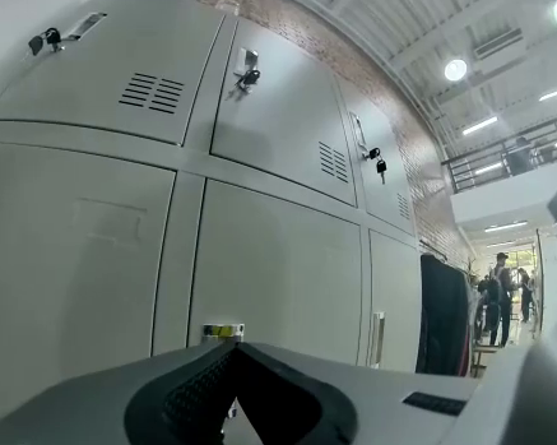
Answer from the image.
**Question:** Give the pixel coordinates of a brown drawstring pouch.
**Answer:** No brown drawstring pouch in view, so I can't say.

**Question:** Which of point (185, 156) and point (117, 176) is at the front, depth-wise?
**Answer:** Point (117, 176).

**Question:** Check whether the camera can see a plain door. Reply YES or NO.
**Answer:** YES.

